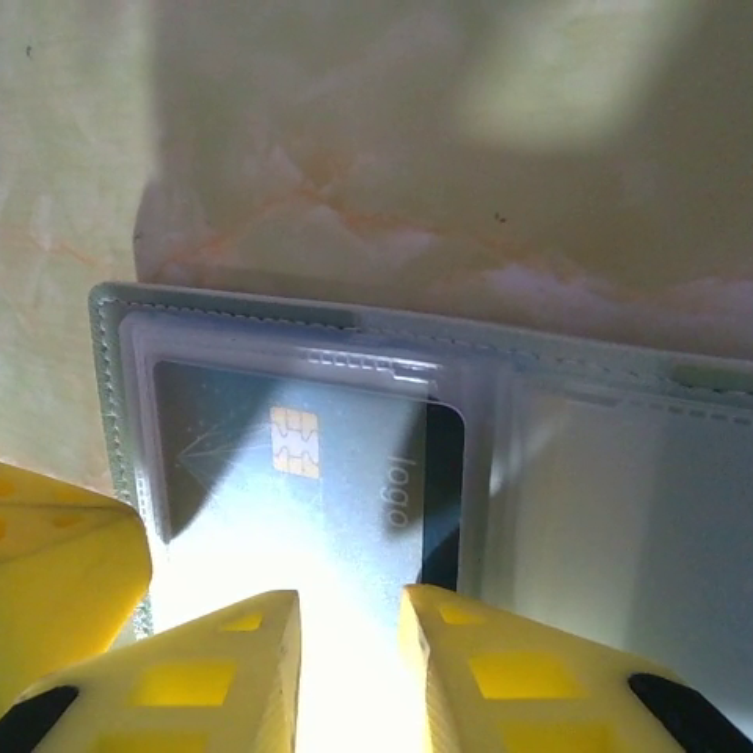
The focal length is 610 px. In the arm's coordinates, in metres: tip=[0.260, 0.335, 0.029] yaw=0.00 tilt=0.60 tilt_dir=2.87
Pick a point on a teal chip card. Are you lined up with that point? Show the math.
Teal chip card: pixel (306, 471)
Going straight down, the gripper lands at: (370, 598)
Offset right in the picture ≈ -0.009 m
Offset up in the picture ≈ 0.021 m
Picture right, in the arm's axes = (cos(yaw), sin(yaw)) = (cos(0.00), sin(0.00)) = (1.000, 0.000)
Picture up, in the arm's axes = (-sin(yaw), cos(yaw)) = (0.000, 1.000)
Move = offset right × picture right + offset up × picture up = -0.009 × (1.000, 0.000) + 0.021 × (0.000, 1.000) = (-0.009, 0.021) m
New position = tip + move = (0.260, 0.335) + (-0.009, 0.021) = (0.251, 0.356) m
Length of the move = √((-0.009)² + 0.021²) = 0.023 m
Lined up (within 0.02 m)? 0.023 ≥ 0.02, so no
